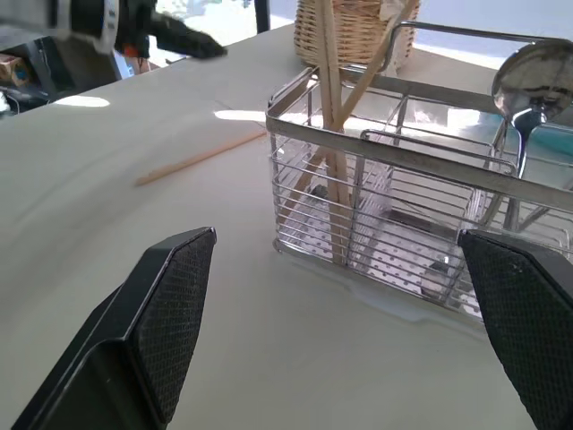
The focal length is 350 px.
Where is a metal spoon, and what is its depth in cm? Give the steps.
Location: (532, 89)
Opposite edges: (495, 76), (554, 116)
Size in the image = sqrt((554 - 495)**2 + (116 - 76)**2) = 71 px
Real size ~ 4.2 cm
Distance = focal length * real size / size in the image = 350 * 4.2 / 71 = 20.7 cm
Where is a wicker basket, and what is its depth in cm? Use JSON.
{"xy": [361, 27], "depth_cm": 53.7}
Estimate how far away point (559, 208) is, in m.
0.17
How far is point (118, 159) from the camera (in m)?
0.44
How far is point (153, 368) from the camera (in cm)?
6.2
